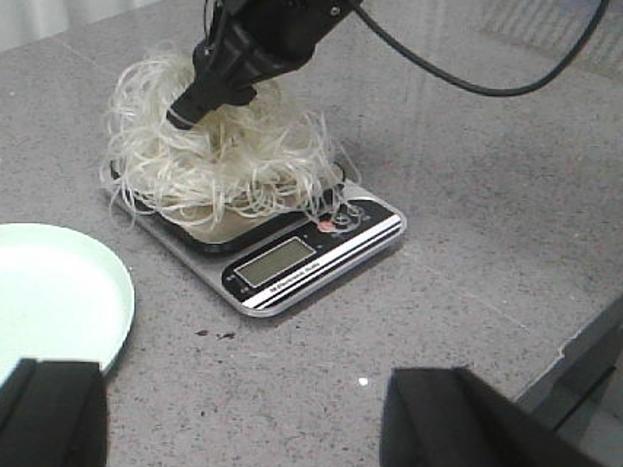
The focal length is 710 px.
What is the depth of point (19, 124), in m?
0.663
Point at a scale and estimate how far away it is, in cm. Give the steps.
Position in the image: (276, 263)
Opposite edges: (190, 268), (403, 233)
Span in pixels = sqrt((403 - 190)**2 + (268 - 233)**2) = 216 px
Physical span ~ 14.9 cm
Distance from the camera = focal length * physical span / span in pixels = 710 * 14.9 / 216 = 49.0 cm
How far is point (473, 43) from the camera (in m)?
0.771
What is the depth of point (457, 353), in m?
0.435
